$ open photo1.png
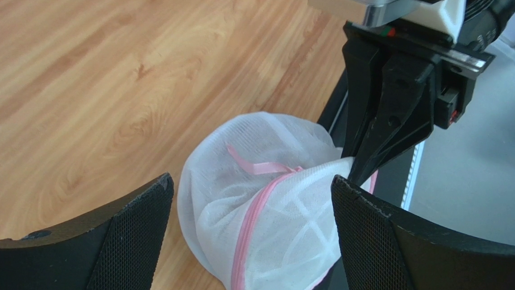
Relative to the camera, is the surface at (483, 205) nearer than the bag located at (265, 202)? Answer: no
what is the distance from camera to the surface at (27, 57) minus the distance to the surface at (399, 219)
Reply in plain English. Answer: From the camera, the surface at (27, 57) is more distant than the surface at (399, 219) by 196 mm.
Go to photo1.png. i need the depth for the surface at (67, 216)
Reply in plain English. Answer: Looking through the camera, the surface at (67, 216) is about 247 mm away.
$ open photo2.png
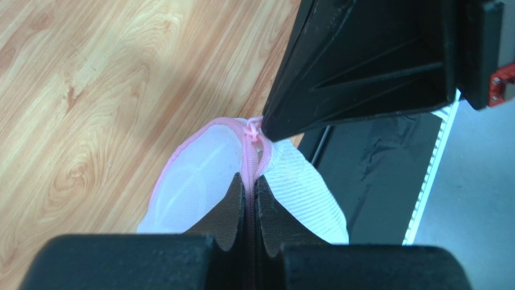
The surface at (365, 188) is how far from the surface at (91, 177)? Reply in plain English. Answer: The straight-line distance between the surface at (91, 177) and the surface at (365, 188) is 261 mm.
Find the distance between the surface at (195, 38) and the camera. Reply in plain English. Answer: In camera coordinates, the surface at (195, 38) has a depth of 285 mm.
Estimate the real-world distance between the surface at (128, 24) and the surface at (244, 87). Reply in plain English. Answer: The surface at (128, 24) and the surface at (244, 87) are 123 mm apart.
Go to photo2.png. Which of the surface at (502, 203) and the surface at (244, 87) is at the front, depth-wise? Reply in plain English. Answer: The surface at (502, 203) and the surface at (244, 87) differ in depth, and the closer of them is the surface at (244, 87).
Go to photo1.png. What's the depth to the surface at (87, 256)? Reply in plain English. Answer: The camera sees the surface at (87, 256) at a depth of 72 mm.
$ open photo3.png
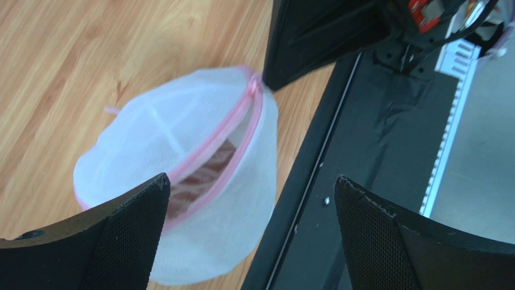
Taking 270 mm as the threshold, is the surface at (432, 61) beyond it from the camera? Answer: yes
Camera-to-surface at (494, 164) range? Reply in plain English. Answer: From the lens, the surface at (494, 164) is about 328 mm away.
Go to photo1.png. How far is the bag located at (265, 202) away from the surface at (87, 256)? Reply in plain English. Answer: The distance separating the bag located at (265, 202) and the surface at (87, 256) is roughly 136 mm.
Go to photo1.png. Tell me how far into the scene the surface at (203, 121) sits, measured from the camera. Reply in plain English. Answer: Seen from the camera, the surface at (203, 121) lies at a depth of 324 mm.
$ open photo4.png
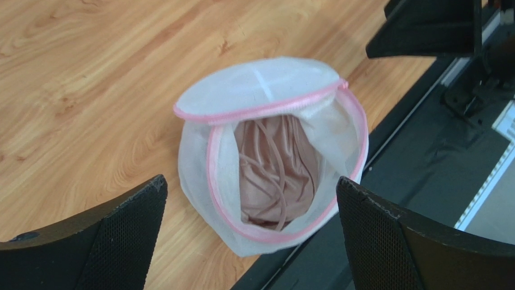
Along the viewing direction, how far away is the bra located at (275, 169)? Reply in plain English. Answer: The z-distance from the camera to the bra located at (275, 169) is 306 mm.
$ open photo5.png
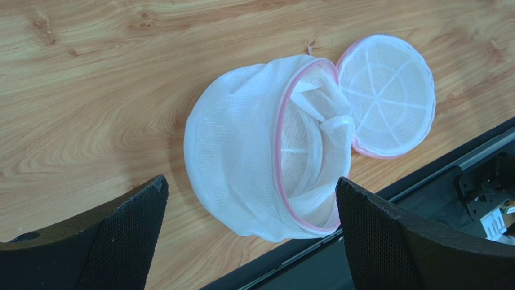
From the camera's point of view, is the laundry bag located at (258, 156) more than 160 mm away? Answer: yes
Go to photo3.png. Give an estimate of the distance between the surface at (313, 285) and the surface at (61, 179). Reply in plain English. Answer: The Euclidean distance from the surface at (313, 285) to the surface at (61, 179) measures 276 mm.
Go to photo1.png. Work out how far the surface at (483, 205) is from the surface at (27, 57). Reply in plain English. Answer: The direct distance between the surface at (483, 205) and the surface at (27, 57) works out to 593 mm.
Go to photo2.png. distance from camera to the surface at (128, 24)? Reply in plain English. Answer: Seen from the camera, the surface at (128, 24) lies at a depth of 271 mm.
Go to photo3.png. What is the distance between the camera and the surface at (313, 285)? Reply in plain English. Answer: Seen from the camera, the surface at (313, 285) lies at a depth of 293 mm.
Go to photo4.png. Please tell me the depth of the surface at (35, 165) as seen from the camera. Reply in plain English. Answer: The z-distance from the camera to the surface at (35, 165) is 307 mm.
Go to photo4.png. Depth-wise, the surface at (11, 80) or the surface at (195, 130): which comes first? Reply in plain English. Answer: Of the surface at (11, 80) and the surface at (195, 130), the shallower in depth is the surface at (195, 130).
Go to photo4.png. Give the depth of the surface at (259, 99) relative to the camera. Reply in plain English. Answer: The camera's distance to the surface at (259, 99) comes out to 234 mm.
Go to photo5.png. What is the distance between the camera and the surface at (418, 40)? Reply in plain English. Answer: The scene depth at the surface at (418, 40) is 431 mm.
